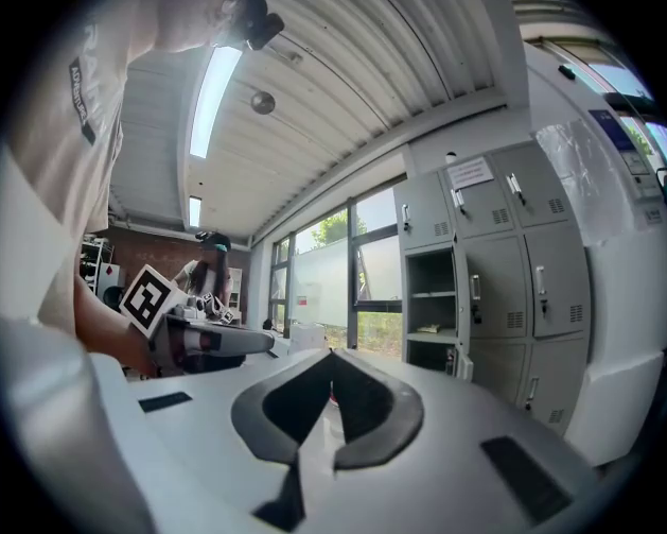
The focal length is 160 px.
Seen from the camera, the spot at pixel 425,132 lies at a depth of 1.21 meters.
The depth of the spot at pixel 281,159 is 1.86 meters.
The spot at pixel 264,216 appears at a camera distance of 3.32 meters.
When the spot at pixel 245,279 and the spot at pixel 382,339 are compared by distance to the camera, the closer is the spot at pixel 382,339.
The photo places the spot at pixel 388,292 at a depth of 1.70 meters.
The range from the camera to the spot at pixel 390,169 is 1.67 meters.
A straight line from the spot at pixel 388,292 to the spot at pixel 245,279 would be 4.03 meters long.
